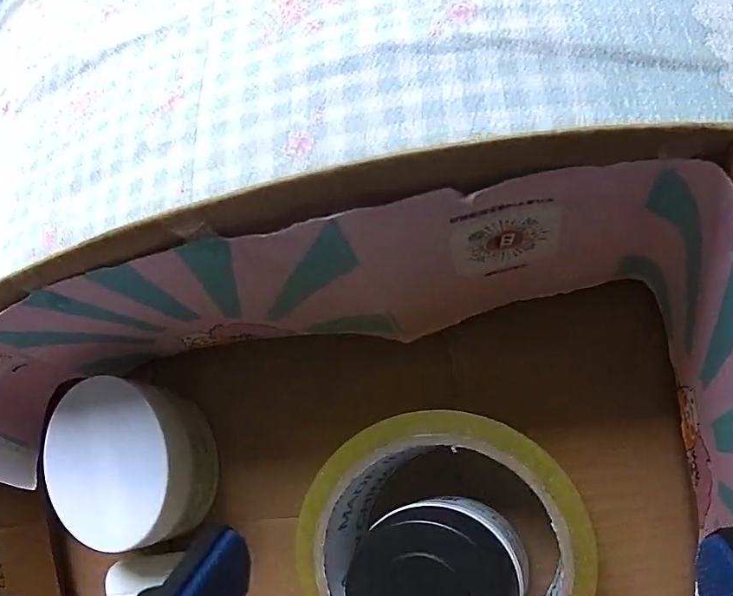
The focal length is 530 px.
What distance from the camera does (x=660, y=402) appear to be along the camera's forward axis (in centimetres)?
16.5

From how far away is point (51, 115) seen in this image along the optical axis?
0.324 metres

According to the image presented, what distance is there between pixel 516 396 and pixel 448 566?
7.0 centimetres

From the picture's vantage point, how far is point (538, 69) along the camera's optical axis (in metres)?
0.217

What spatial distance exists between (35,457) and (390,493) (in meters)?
0.187

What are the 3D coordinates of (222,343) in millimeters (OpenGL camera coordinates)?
(-60, -17, -213)

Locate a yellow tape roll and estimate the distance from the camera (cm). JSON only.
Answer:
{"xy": [330, 509], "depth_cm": 15.6}

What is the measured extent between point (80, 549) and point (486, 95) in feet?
0.954

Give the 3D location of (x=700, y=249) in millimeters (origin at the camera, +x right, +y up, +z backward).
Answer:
(89, 16, -124)

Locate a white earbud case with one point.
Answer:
[131,583]

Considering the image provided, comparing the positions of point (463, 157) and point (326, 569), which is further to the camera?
point (326, 569)

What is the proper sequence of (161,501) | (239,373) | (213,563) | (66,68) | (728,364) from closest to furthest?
(213,563) < (728,364) < (161,501) < (239,373) < (66,68)

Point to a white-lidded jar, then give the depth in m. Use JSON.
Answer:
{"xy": [109, 470], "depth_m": 0.180}

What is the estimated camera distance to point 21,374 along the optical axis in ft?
0.717

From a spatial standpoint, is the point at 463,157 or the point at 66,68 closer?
the point at 463,157

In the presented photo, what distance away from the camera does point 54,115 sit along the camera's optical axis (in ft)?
1.058

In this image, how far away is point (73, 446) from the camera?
18.7cm

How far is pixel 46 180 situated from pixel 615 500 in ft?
1.209

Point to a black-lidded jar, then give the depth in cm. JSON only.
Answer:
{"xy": [438, 592], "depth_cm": 13.4}

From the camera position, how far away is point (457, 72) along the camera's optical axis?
22.8 cm

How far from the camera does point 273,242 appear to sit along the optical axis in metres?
0.133
